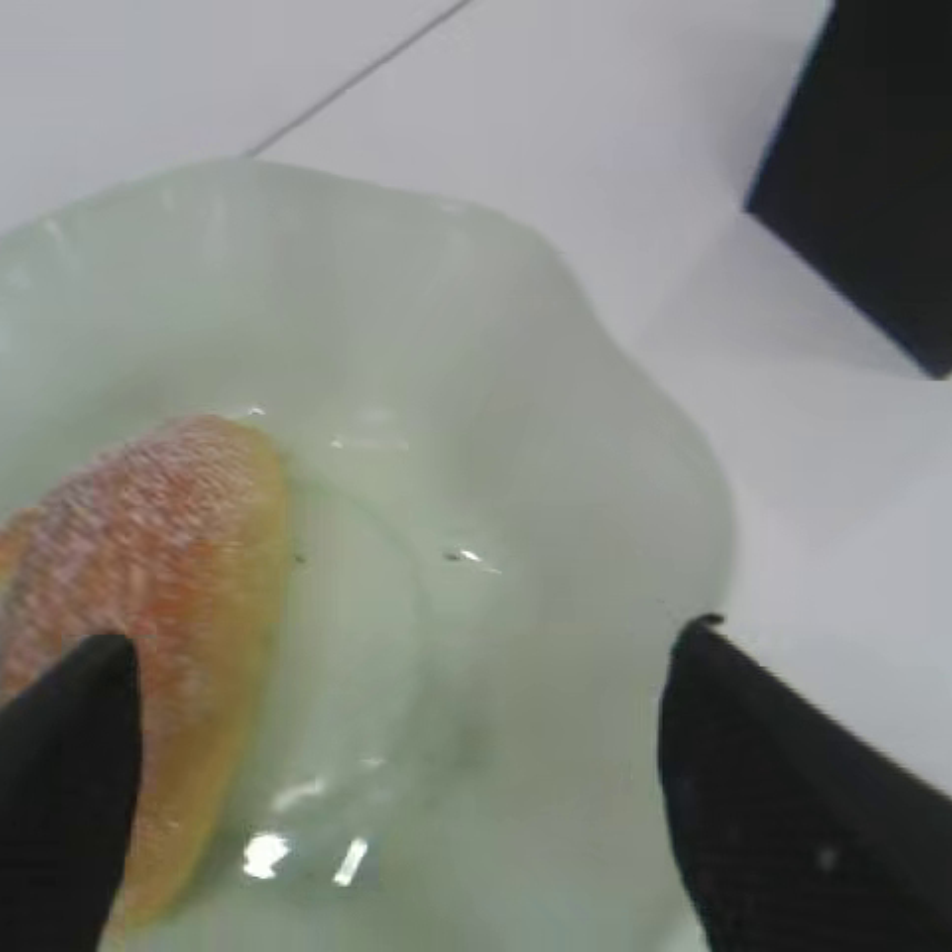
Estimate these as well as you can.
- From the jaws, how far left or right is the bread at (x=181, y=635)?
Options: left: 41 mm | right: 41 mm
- left: 41 mm
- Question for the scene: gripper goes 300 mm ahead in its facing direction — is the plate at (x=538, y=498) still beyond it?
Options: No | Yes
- No
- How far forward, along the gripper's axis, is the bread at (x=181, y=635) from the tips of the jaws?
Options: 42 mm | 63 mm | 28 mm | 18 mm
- 63 mm
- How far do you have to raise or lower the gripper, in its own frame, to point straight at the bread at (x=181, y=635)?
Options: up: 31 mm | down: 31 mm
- down: 31 mm
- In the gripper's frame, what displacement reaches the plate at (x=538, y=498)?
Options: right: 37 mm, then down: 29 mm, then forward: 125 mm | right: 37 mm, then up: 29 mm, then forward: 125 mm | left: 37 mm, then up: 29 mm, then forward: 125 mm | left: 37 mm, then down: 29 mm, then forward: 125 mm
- right: 37 mm, then down: 29 mm, then forward: 125 mm
